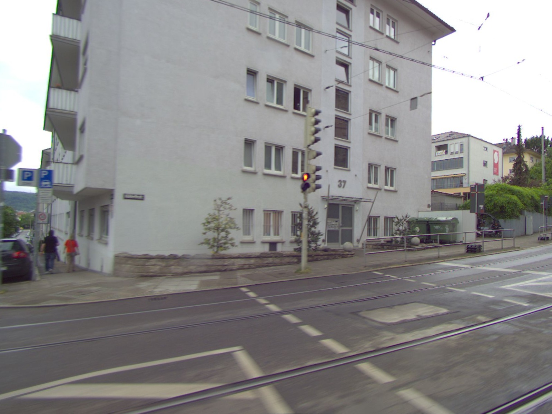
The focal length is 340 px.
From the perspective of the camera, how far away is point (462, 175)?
207 ft

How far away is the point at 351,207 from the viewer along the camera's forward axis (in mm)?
17341

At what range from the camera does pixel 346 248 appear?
13.2 m

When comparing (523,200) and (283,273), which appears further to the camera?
(523,200)

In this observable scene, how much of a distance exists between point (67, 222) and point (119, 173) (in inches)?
627

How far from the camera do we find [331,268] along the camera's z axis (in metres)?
10.8

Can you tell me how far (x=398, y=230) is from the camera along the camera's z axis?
17412 mm

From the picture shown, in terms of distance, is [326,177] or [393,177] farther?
[393,177]

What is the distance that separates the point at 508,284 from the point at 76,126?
50.0ft

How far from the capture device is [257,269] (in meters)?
10.8

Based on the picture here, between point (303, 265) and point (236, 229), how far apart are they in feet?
13.1

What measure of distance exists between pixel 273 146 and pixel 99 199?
7.16 metres

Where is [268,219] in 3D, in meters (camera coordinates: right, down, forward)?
(-0.31, 0.50, 14.62)

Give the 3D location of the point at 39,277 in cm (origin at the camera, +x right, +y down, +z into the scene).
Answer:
(-757, 218, 1136)

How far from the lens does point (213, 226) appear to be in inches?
468

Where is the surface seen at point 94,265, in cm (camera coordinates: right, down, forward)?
(-715, 221, 1384)

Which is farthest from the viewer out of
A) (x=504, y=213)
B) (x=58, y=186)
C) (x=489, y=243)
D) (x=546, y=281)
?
(x=504, y=213)

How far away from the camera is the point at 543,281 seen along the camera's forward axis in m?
8.05

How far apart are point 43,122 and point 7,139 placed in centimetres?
4831

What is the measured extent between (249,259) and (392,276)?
4.47 m

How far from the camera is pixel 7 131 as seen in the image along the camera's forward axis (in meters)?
9.60

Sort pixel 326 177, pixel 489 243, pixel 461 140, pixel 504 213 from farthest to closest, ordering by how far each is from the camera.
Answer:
pixel 461 140, pixel 504 213, pixel 489 243, pixel 326 177

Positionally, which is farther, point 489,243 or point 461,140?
point 461,140
